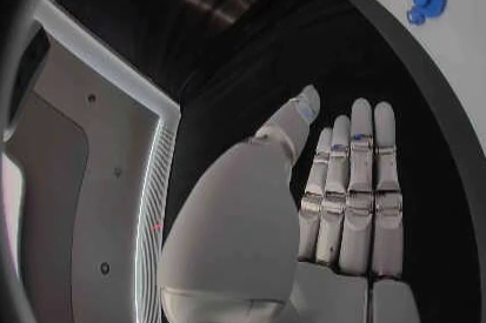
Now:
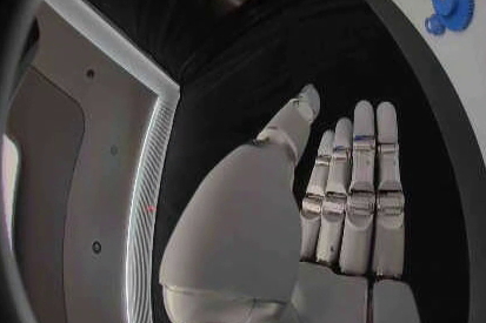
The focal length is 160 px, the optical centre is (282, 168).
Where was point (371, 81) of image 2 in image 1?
[366, 81]
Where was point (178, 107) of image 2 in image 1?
[179, 127]
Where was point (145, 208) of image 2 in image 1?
[152, 228]
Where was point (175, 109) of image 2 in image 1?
[177, 129]
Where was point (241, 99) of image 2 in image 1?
[242, 112]
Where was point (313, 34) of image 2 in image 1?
[307, 43]
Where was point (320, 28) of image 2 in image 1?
[314, 36]
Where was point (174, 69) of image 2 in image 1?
[174, 90]
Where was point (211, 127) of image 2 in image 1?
[214, 143]
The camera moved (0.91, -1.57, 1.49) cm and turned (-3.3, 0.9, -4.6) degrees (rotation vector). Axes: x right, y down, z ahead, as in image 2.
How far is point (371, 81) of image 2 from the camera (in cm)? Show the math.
In image 1: (366, 81)
Lens distortion: too large to triangulate
Depth by eye ~ 56.9 cm
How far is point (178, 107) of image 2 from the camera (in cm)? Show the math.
In image 1: (179, 127)
Lens distortion: too large to triangulate
Depth by eye ~ 141.9 cm
